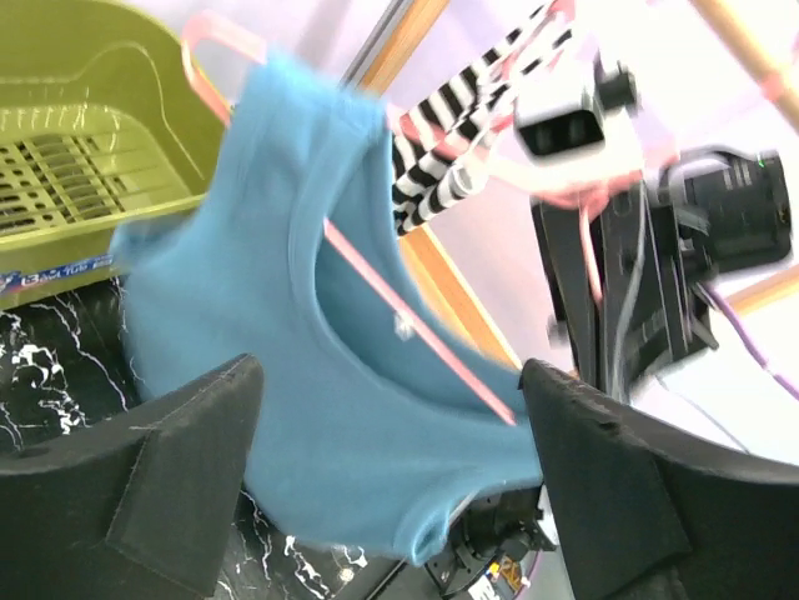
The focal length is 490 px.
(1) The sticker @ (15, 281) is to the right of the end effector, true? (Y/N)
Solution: N.
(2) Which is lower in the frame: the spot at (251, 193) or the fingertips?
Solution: The fingertips.
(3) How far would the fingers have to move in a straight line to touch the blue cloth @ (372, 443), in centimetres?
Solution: 21.2 cm.
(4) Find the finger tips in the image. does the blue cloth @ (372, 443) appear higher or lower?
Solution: Lower.
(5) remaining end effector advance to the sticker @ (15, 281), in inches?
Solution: 8.3 in.
